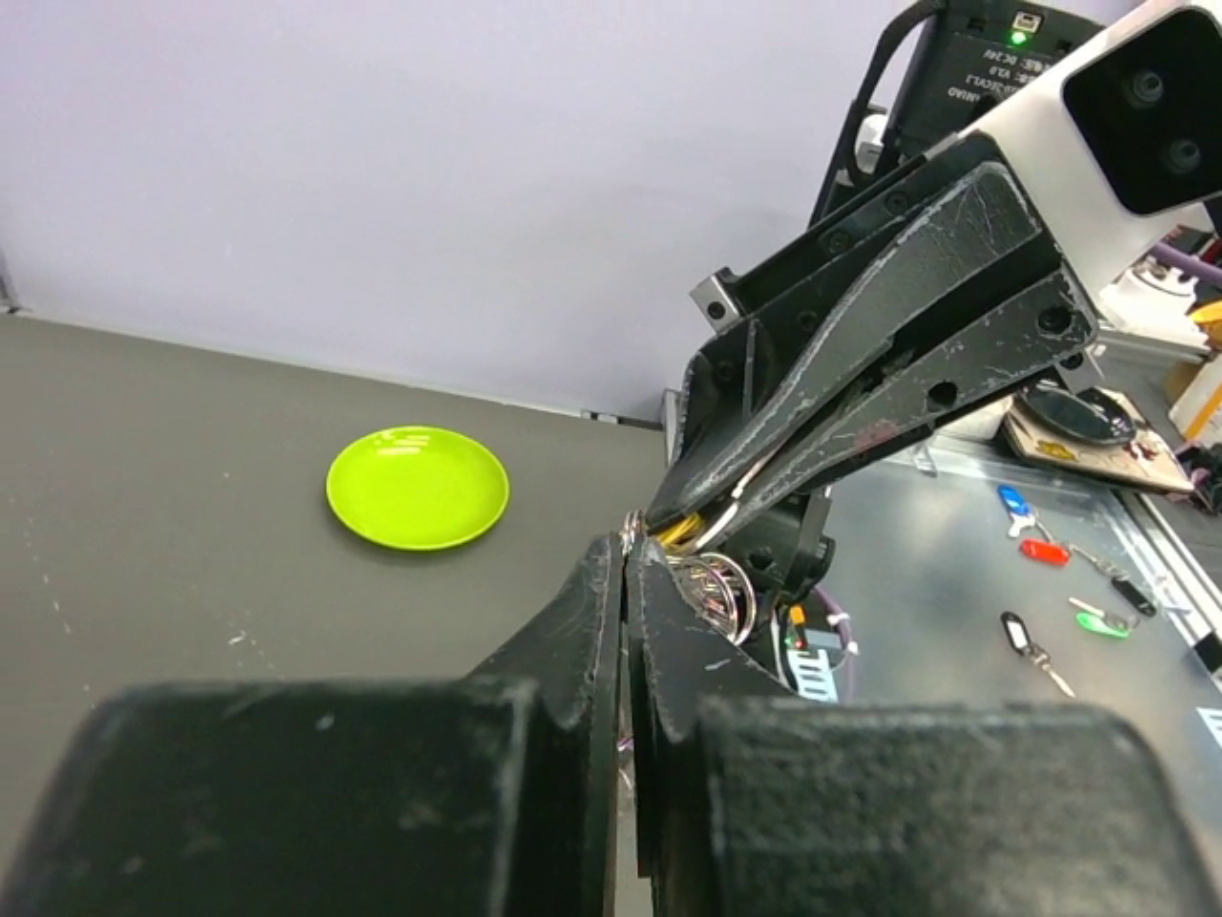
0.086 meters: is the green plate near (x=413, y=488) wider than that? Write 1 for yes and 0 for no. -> 1
